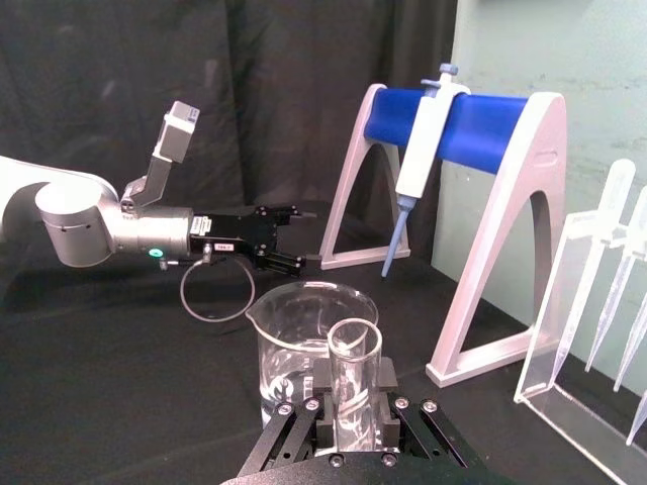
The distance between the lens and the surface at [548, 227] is 378 millimeters.
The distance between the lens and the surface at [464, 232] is 978 millimeters.
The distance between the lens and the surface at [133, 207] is 414 millimeters.
